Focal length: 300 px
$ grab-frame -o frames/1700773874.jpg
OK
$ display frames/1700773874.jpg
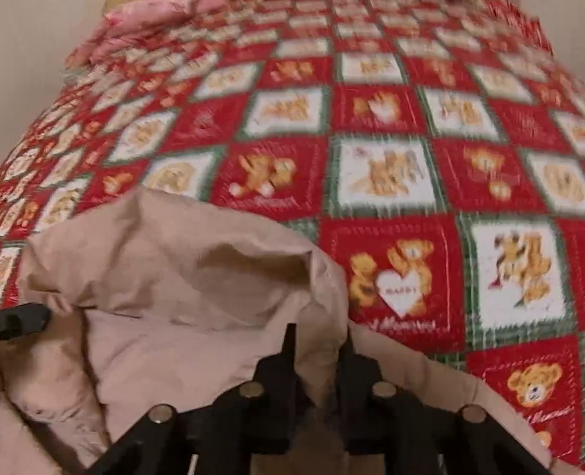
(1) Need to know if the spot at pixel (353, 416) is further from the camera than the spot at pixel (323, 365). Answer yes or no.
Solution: no
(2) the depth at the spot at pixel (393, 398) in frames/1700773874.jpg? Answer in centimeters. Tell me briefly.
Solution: Looks like 6.7cm.
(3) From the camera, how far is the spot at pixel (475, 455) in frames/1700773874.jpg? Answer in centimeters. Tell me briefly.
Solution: About 4.3cm from the camera.
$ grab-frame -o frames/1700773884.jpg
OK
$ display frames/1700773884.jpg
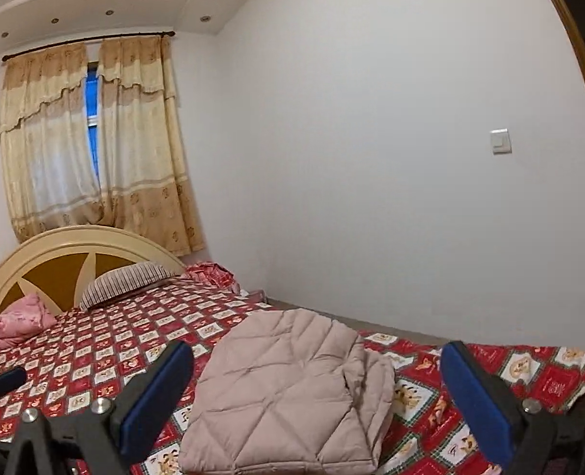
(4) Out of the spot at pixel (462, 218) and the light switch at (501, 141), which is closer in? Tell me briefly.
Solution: The light switch at (501, 141), I think.
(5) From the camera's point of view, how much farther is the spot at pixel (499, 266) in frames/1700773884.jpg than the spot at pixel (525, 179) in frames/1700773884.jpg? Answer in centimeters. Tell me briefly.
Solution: Around 15.8cm deeper.
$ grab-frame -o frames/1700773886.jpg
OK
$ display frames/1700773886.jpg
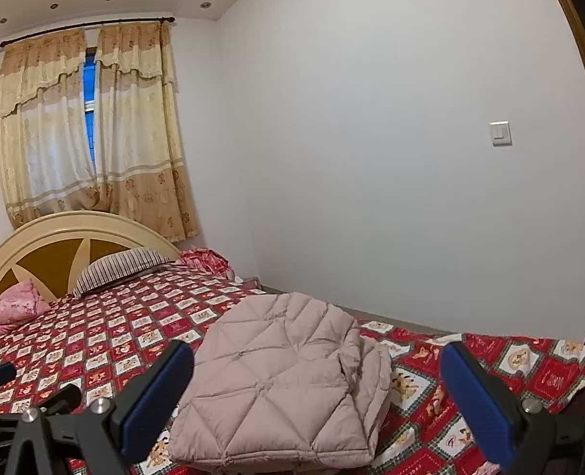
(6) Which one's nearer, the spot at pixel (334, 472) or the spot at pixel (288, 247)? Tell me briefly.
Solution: The spot at pixel (334, 472) is the nearer one.
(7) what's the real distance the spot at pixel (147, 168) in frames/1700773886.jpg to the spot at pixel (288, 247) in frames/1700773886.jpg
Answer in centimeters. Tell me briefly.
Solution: About 114.3cm.
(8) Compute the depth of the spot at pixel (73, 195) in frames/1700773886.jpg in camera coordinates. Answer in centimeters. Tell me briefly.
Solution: Somewhere near 150.6cm.
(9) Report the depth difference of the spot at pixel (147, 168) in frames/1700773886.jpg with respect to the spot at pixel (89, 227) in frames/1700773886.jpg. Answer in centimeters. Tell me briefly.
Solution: The gap is 30.4cm.
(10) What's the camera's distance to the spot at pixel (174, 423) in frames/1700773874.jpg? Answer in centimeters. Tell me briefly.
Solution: Looks like 6.2cm.
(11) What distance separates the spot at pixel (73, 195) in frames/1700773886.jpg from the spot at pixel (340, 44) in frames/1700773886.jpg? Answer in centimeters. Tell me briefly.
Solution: It's about 179.2cm.
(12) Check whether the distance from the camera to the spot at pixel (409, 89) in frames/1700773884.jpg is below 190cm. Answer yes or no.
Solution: yes
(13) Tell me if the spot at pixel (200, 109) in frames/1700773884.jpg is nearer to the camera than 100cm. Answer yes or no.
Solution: no
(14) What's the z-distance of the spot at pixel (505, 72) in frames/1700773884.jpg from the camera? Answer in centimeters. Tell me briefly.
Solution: I'd say 87.8cm.
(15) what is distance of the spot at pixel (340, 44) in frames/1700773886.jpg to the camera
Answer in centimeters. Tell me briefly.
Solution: Maybe 135.3cm.
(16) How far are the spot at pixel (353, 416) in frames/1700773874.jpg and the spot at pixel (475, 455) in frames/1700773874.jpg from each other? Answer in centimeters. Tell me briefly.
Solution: Roughly 3.3cm.
